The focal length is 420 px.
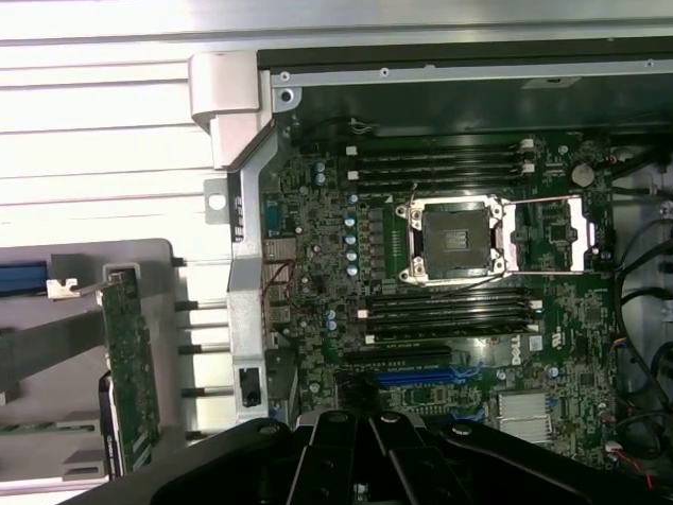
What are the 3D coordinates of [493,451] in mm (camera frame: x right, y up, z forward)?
(35, -44, 92)

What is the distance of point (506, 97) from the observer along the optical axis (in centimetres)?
25.7

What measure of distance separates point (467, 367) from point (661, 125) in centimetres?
27.1

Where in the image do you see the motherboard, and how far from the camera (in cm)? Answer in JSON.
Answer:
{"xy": [316, 211], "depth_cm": 35.7}

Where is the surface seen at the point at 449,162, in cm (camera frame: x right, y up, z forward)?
(9.7, 7.7, 35.8)

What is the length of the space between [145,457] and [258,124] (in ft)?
0.918

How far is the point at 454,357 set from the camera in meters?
0.363

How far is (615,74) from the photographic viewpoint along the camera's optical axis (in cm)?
21.5

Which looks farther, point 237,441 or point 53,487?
point 53,487

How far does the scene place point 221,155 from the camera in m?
0.210

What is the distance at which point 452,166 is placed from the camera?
0.358 metres

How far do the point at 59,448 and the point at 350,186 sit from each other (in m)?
0.344

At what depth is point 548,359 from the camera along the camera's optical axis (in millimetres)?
366

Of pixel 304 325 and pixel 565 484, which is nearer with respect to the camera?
pixel 565 484

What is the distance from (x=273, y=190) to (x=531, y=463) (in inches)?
11.65

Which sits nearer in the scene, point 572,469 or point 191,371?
point 572,469

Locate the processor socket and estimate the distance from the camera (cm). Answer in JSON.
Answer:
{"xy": [454, 241], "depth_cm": 36.0}

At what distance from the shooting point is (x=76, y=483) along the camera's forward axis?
37.3 cm

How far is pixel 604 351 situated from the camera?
36.8 centimetres
